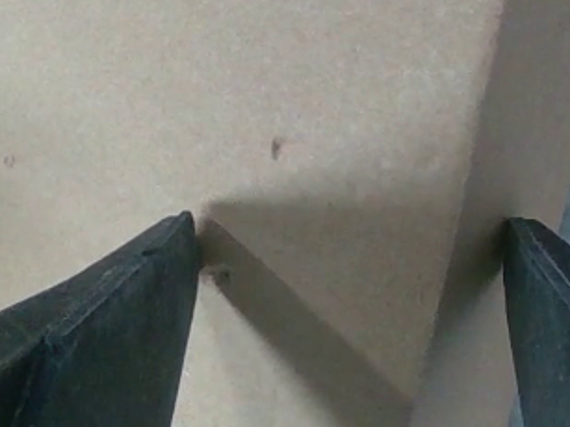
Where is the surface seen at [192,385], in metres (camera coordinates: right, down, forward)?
(-0.017, 0.032, 0.161)

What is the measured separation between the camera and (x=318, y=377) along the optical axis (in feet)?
0.466

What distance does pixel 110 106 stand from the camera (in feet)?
0.515

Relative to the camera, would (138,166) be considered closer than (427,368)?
No

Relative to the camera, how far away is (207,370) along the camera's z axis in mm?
158

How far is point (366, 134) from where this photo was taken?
0.125 m

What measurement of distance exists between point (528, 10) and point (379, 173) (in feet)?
0.110

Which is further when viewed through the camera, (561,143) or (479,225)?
(561,143)

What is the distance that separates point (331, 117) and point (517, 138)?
0.031m

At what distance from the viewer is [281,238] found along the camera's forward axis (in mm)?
140

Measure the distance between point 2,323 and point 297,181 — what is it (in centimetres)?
5.3

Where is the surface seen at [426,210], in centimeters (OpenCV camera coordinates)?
(2.2, 0.0, 12.2)

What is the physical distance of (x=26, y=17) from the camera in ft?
0.544

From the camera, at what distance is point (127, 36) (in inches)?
5.92

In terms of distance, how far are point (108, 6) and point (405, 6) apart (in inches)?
2.45

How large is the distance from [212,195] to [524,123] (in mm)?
56

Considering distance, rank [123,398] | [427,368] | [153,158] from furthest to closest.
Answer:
[153,158] > [427,368] > [123,398]

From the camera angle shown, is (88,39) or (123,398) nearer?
(123,398)

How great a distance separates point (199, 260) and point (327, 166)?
0.114 ft

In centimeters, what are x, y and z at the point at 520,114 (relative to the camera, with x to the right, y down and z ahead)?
(3.9, -1.6, 12.7)

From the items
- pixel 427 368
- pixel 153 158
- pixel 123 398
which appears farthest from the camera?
pixel 153 158

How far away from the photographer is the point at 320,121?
12.9 cm

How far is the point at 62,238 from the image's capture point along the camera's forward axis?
0.174 meters
